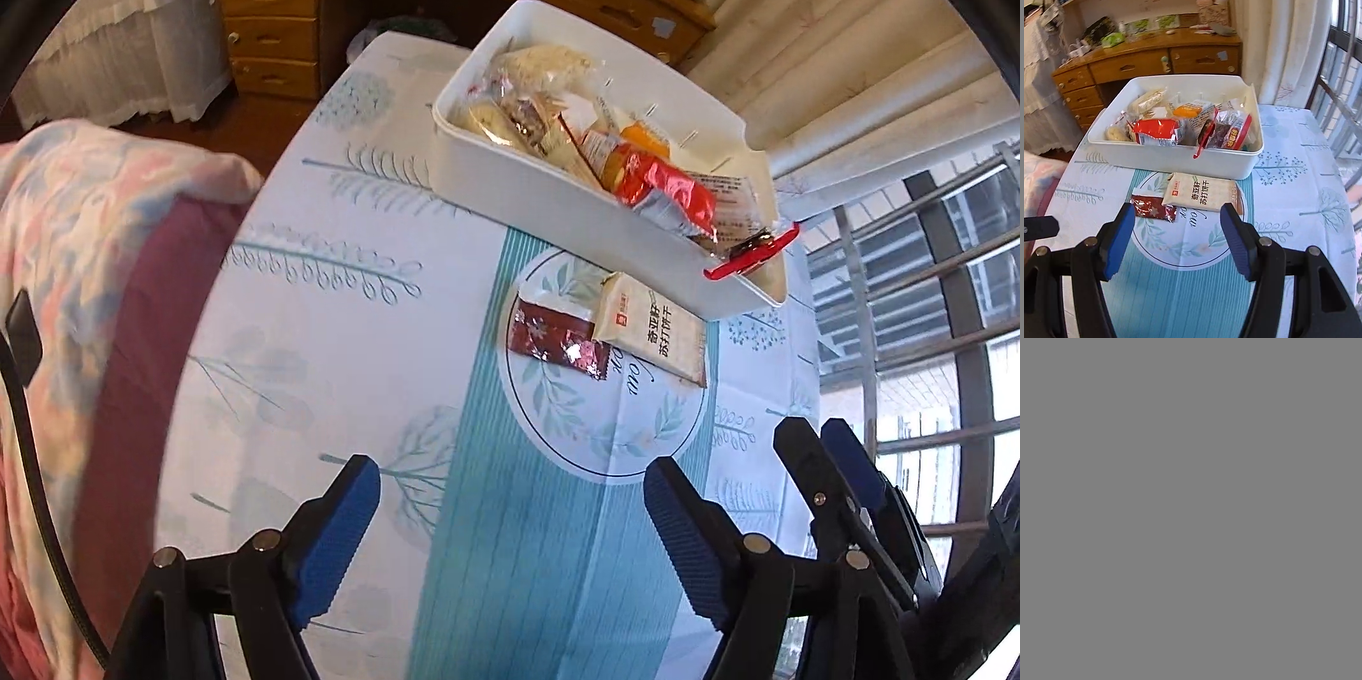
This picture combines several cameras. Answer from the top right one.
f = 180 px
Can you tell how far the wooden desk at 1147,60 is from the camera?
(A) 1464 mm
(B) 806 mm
B
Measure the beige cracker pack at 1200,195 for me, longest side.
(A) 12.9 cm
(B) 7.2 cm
A
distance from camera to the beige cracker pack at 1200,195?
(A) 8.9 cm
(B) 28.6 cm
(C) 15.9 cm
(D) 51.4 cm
B
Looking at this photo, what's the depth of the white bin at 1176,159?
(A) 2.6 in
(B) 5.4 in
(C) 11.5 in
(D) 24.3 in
C
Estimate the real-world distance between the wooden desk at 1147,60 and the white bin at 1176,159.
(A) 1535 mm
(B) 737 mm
B
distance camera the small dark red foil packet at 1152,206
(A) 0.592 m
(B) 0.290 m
B
